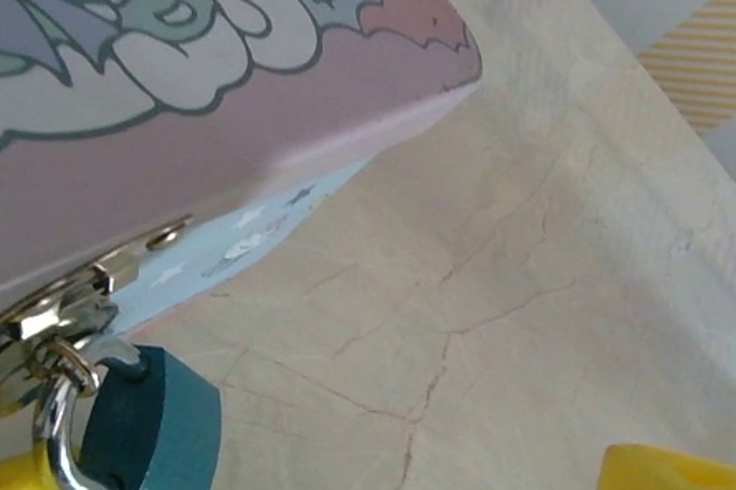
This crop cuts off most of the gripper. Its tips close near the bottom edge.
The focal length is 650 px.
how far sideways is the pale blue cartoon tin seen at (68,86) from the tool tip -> 2.5 cm to the left
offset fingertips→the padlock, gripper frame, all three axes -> 2.5 cm to the left, then 1.3 cm up, then 0.5 cm back
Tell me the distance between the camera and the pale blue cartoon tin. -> approximately 5.8 cm
